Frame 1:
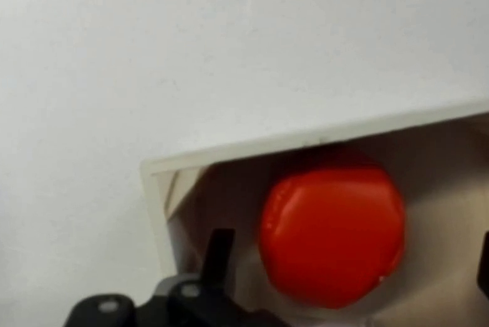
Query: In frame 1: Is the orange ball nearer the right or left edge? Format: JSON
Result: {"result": "right"}
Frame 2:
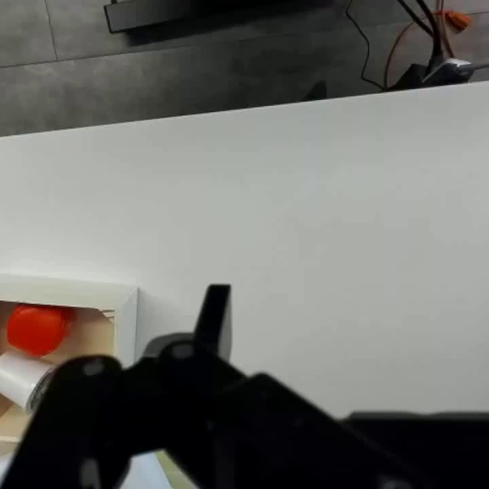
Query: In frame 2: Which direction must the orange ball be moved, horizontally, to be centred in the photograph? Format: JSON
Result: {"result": "right"}
